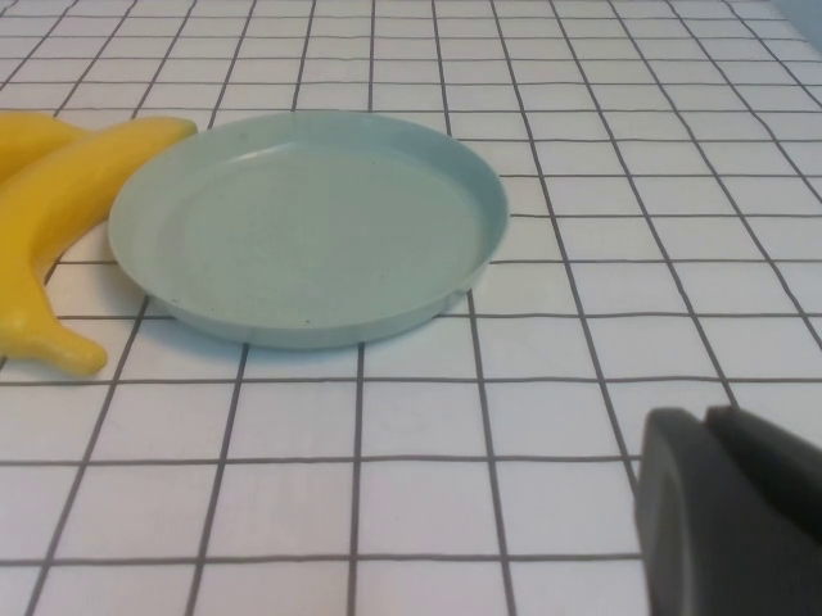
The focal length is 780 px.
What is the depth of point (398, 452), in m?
0.285
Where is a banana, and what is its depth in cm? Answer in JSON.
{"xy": [64, 193], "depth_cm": 36.6}
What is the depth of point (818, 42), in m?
0.606
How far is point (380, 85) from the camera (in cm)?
53.6
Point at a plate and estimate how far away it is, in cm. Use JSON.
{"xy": [303, 230], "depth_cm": 38.9}
